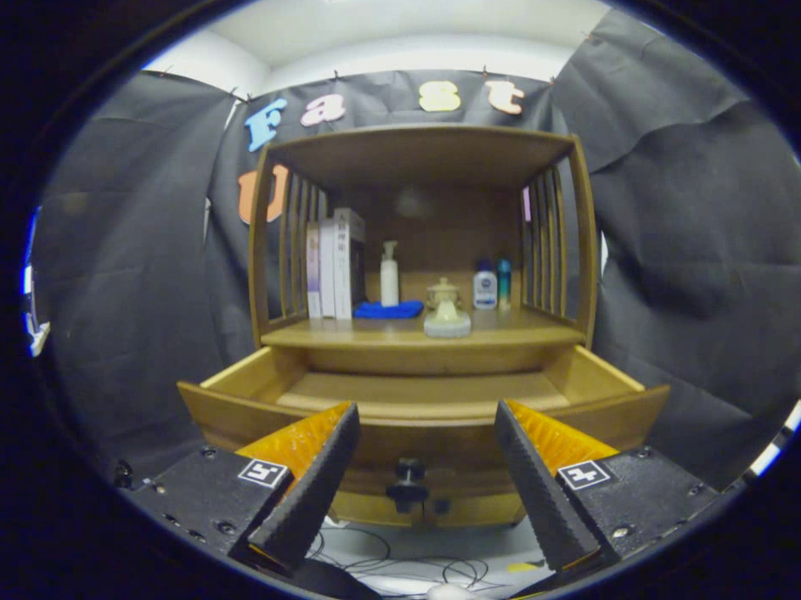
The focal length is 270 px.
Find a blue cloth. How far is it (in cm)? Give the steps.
Location: (397, 311)
Endpoints: (355, 309), (422, 309)
Span in the image = 422 − 355 = 67 px
True span ≈ 14.9 cm
Distance from the camera = focal length × true span ÷ span in the image = 270 × 14.9 ÷ 67 = 60.0 cm
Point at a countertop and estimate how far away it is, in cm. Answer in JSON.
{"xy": [511, 333], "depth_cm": 43.4}
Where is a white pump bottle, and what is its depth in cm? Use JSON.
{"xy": [389, 276], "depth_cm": 67.6}
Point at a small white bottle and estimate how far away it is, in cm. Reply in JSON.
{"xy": [484, 290], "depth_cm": 69.1}
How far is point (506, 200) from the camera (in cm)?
69.9
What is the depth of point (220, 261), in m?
0.959
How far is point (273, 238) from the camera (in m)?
0.947
